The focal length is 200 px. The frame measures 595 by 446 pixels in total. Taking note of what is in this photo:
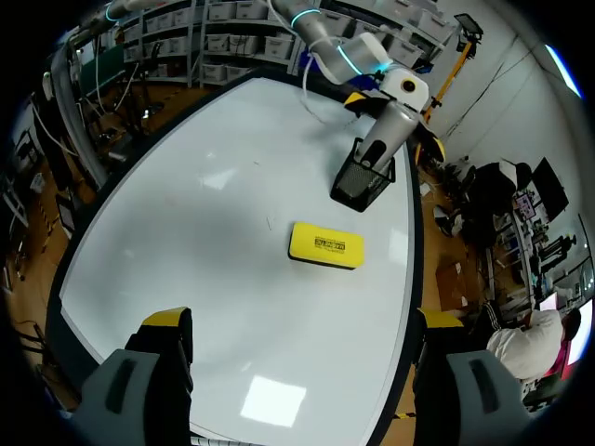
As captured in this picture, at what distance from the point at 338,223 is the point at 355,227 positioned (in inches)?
1.26

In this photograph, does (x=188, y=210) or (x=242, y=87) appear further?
(x=242, y=87)

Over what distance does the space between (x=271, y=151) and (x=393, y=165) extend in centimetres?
23.2

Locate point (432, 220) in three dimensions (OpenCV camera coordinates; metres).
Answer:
(1.258, -0.063, 1.592)

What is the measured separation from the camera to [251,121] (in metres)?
0.408

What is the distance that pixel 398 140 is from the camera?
223 mm

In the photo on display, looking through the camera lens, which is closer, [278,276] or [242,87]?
[278,276]

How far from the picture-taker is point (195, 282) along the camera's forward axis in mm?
226

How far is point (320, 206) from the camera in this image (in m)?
0.333

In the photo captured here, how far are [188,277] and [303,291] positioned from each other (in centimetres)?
16.0

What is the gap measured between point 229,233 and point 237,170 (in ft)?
0.410

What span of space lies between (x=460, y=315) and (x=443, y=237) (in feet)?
2.585

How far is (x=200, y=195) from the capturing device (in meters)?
0.287

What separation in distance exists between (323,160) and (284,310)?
0.986 feet

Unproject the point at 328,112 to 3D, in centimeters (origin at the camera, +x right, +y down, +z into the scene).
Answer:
(7.8, -34.1, 51.1)

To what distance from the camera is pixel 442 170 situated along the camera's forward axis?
2.074 m

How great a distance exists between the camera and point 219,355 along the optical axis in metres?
0.191

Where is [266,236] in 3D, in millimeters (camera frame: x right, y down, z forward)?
(-53, 13, 284)

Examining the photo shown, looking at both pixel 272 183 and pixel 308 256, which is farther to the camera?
pixel 272 183

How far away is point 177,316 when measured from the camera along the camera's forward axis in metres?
0.074

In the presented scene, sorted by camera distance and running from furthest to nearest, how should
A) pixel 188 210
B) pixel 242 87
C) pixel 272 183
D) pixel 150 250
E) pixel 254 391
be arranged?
pixel 242 87 > pixel 272 183 > pixel 188 210 > pixel 150 250 > pixel 254 391

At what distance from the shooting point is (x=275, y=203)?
1.034 feet

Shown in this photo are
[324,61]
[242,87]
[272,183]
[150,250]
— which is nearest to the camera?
[150,250]
